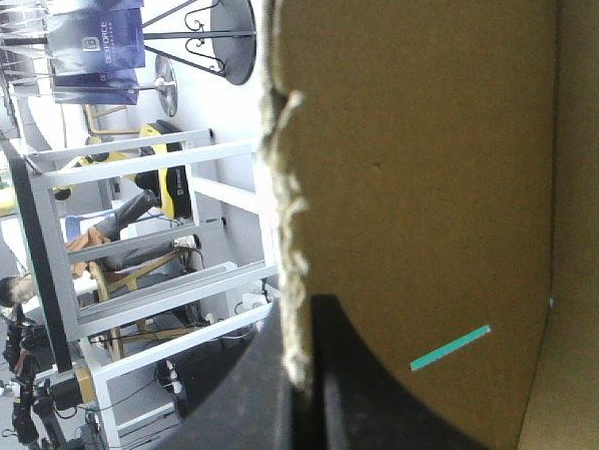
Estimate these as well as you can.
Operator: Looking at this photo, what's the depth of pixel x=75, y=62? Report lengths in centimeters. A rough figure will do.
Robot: 214 centimeters
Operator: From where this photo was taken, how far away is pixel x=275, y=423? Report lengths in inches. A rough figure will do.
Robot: 3 inches
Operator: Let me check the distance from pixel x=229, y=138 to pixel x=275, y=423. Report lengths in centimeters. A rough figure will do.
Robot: 273 centimeters
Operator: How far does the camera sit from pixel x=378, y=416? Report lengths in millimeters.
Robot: 70 millimeters
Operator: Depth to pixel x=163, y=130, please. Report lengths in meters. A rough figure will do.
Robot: 3.45 meters
